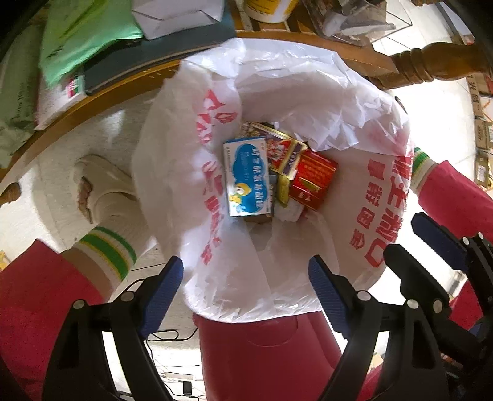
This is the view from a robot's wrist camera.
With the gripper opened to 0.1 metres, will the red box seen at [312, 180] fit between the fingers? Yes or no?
Yes.
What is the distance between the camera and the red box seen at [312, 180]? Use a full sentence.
From the viewpoint of this photo, the red box seen at [312, 180] is 27.3 centimetres away.
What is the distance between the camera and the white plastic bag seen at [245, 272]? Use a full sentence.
The z-distance from the camera to the white plastic bag seen at [245, 272] is 19.7 centimetres.
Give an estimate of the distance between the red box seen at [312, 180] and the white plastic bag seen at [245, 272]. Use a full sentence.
The white plastic bag seen at [245, 272] lies at a distance from the red box seen at [312, 180] of about 16.9 centimetres.
